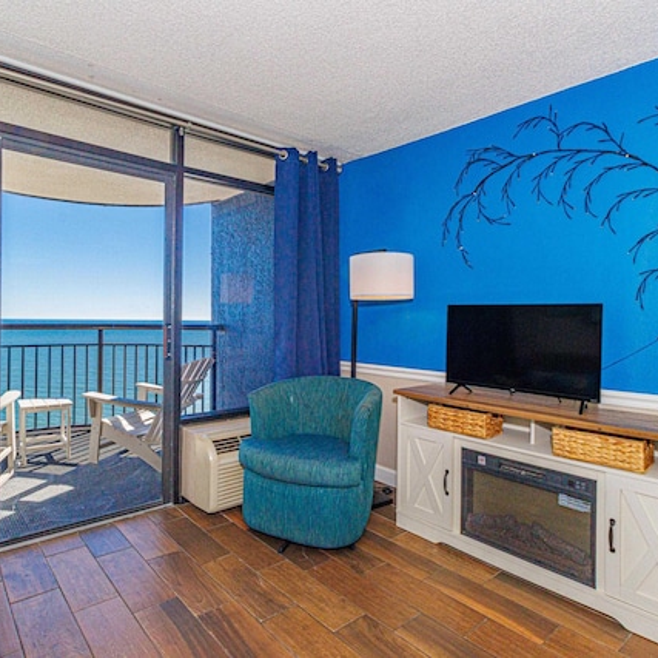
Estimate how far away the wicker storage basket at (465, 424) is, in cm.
240.0
